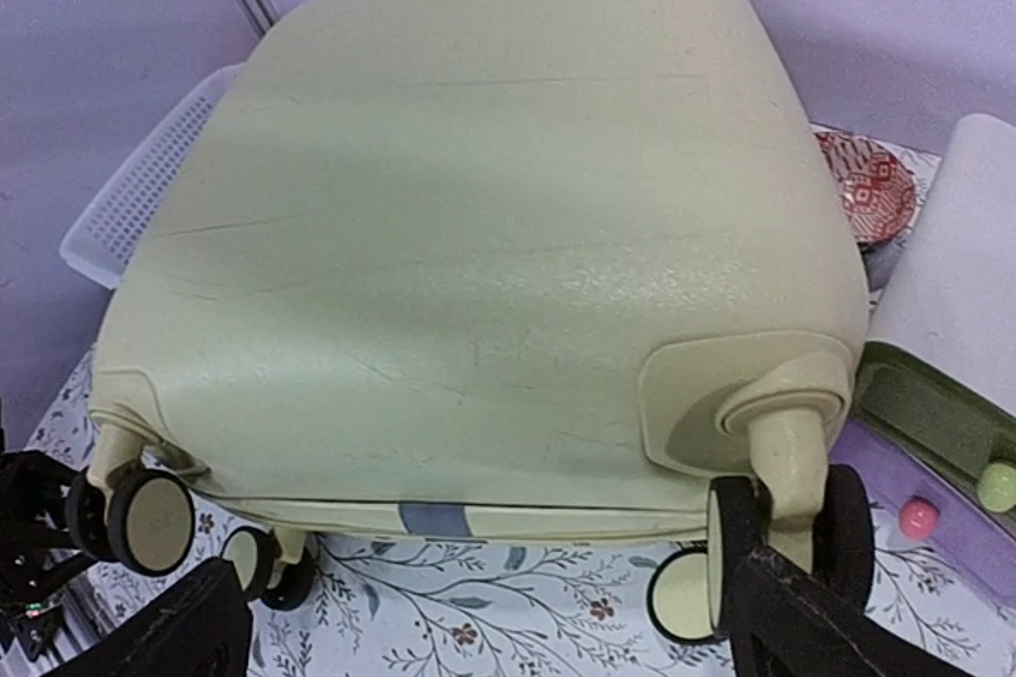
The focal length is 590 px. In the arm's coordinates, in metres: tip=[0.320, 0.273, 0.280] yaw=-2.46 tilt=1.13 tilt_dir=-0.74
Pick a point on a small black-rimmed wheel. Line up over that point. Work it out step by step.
Small black-rimmed wheel: pixel (153, 513)
Spot straight below the gripper: (623, 651)
Gap right in the image: about -0.190 m
Gap up in the image: about 0.048 m
Image right, in the arm's axes = (cos(yaw), sin(yaw)) = (cos(-2.46), sin(-2.46)) = (-0.777, -0.630)
Image up, in the arm's axes = (-sin(yaw), cos(yaw)) = (0.630, -0.777)
Move = gap right * image right + gap up * image up = -0.190 * (-0.777, -0.630) + 0.048 * (0.630, -0.777) = (0.178, 0.082) m
Target = tip + move = (0.320, 0.273) + (0.178, 0.082) = (0.498, 0.355) m
Distance to move = sqrt(0.178^2 + 0.082^2) = 0.196 m
Already lined up (within 0.02 m)? 0.196 >= 0.02, so no
